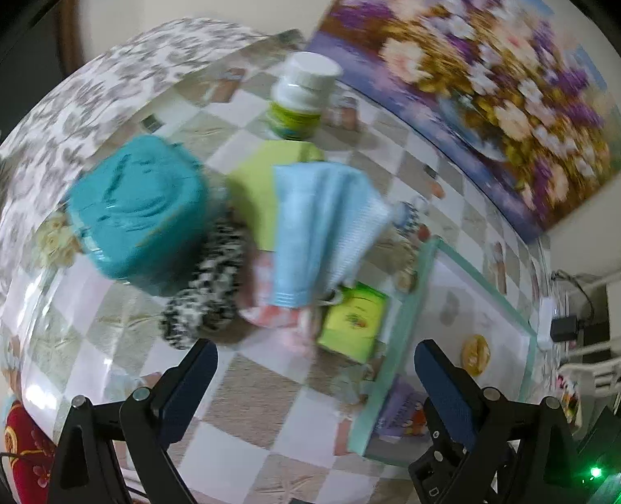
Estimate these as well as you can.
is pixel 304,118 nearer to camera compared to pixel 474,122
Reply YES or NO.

YES

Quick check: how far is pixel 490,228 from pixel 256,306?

Straight line: 397 millimeters.

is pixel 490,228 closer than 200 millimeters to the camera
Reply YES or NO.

NO

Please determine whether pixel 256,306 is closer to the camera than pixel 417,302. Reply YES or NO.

YES

